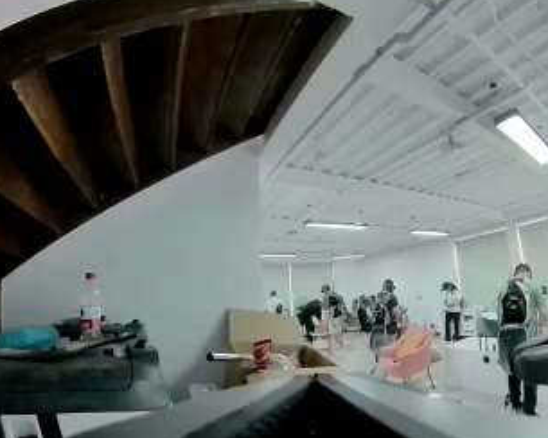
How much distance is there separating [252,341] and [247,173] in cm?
128.0

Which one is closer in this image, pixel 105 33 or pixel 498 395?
pixel 105 33

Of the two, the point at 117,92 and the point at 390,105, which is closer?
the point at 117,92

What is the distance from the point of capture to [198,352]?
1.71 metres

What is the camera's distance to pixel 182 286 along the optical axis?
178.2 centimetres

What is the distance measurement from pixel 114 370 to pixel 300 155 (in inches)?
102.14

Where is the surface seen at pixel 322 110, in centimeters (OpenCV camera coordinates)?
(30.9, -72.7, 173.3)

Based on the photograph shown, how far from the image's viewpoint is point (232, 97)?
1641 millimetres

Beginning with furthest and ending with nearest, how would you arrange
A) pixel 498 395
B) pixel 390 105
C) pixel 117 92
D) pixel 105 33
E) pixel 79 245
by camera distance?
pixel 498 395
pixel 390 105
pixel 79 245
pixel 117 92
pixel 105 33

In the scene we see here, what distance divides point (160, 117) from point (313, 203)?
3.22 meters

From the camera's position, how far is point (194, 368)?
5.454ft

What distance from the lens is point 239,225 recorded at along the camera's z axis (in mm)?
2063

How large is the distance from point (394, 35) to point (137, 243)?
1.91 m

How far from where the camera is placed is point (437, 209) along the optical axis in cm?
449.0

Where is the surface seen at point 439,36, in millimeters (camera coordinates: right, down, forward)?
(957, -1135, 1314)

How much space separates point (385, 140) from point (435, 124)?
20.12 inches

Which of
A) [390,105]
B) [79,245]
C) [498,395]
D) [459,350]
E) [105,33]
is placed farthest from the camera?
[459,350]

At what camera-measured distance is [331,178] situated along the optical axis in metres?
3.32

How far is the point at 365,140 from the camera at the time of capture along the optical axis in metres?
2.51

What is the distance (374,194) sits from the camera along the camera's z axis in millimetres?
3708

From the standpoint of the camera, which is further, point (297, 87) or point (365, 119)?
point (365, 119)

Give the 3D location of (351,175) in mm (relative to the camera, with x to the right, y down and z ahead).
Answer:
(963, -568, 3318)

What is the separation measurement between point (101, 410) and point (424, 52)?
2.20 metres
